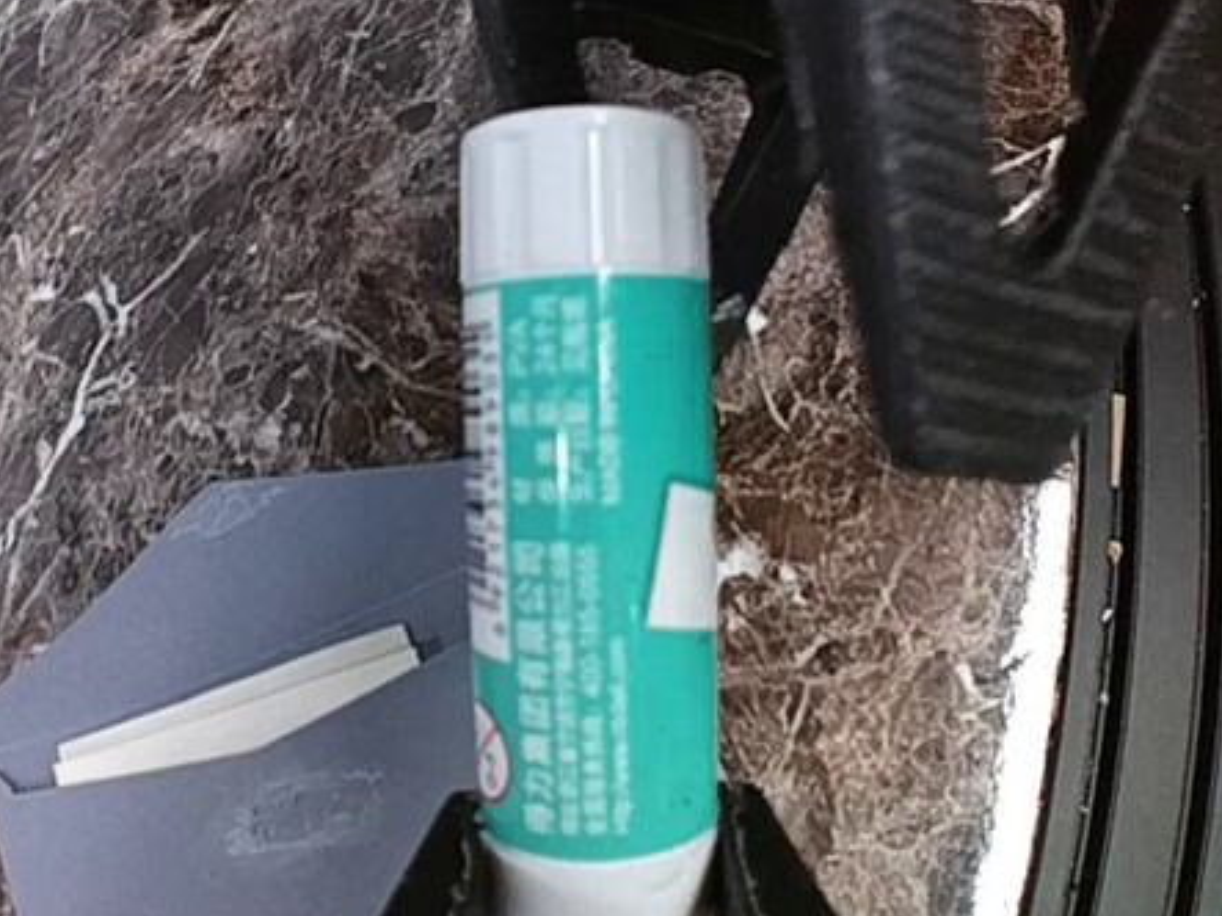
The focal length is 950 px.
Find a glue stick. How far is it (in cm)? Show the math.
Location: (586, 260)
Opposite edges: (469, 549), (712, 542)
Apparent size = sqrt((712 - 469)^2 + (549 - 542)^2) = 243 px
Physical size ≈ 2.1 cm
Distance from the camera = focal length * physical size / apparent size = 950 * 2.1 / 243 = 8.2 cm
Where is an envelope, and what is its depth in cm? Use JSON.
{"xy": [249, 867], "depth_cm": 21.2}
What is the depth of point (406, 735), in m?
0.22
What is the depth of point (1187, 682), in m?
0.21
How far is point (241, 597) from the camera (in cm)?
26.0
